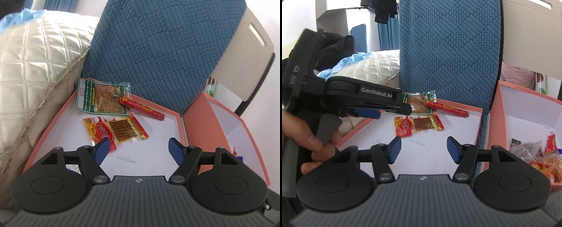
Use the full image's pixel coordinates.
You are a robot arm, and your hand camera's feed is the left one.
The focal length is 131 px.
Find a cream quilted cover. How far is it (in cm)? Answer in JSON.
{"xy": [35, 70], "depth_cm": 15.9}
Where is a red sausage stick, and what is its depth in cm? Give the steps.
Pixel: (142, 108)
Edges: (119, 98), (164, 118)
Span in the image = √((164 - 119)² + (118 - 98)²) = 49 px
Physical span ≈ 14.3 cm
Distance = focal length × physical span / span in the image = 131 × 14.3 / 49 = 38.2 cm
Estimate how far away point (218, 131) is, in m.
0.30
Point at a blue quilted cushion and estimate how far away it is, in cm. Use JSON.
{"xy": [157, 52], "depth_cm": 31.0}
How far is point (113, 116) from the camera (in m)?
0.33
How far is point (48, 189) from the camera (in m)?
0.04
